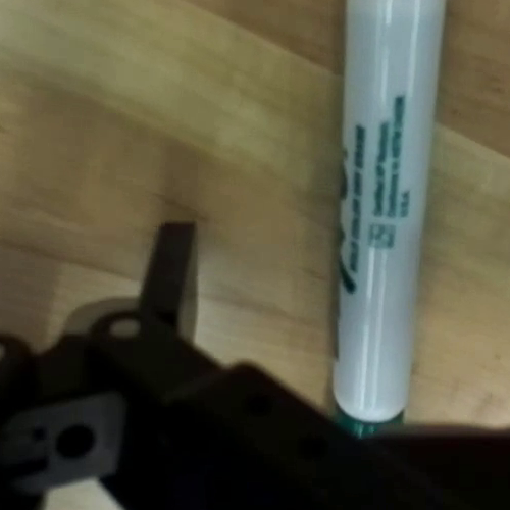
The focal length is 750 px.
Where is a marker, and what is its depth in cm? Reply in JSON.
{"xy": [391, 191], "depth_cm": 14.6}
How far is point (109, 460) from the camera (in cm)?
11.5
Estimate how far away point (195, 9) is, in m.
0.15
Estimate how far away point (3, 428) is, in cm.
9.6
